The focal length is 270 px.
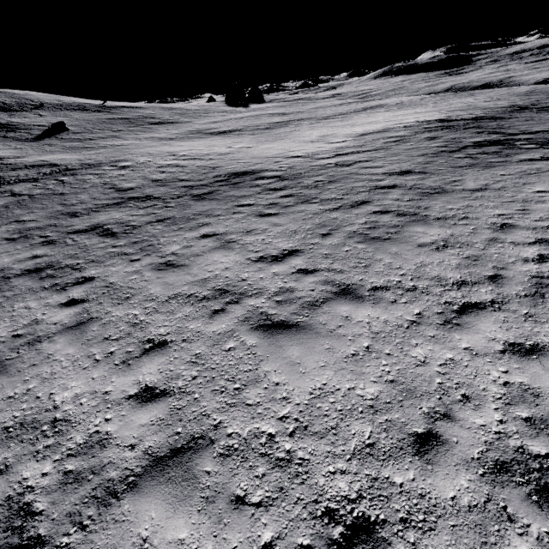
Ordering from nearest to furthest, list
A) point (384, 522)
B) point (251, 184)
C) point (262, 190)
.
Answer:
point (384, 522), point (262, 190), point (251, 184)

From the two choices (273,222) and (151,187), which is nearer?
(273,222)

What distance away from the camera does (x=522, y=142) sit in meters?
15.0

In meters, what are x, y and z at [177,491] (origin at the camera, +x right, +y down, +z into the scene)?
(-1.14, 2.54, 3.20)

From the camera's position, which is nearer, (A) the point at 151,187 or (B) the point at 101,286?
(B) the point at 101,286

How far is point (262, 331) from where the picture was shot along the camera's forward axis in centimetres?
518

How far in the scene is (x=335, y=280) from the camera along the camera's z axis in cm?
627

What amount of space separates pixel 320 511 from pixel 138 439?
8.27 ft

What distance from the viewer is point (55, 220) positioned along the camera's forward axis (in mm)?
12242

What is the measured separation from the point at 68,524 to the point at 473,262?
26.5 feet

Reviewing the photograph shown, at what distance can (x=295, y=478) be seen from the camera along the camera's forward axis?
3.17 meters

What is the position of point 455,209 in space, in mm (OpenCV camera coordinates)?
(5668, -2033, 8617)

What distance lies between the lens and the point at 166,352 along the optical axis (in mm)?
5051

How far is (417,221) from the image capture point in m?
8.18

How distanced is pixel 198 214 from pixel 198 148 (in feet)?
53.4

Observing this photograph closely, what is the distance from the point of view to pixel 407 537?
265 cm

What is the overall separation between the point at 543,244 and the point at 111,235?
12937mm

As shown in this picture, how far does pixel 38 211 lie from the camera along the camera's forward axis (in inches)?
526

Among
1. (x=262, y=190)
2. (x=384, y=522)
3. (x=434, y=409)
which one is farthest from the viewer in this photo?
(x=262, y=190)

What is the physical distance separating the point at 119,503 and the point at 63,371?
283 centimetres

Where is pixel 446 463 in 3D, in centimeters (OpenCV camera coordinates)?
(195, 214, 311)

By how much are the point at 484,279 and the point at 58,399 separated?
8191 mm

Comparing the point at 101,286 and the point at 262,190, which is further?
the point at 262,190
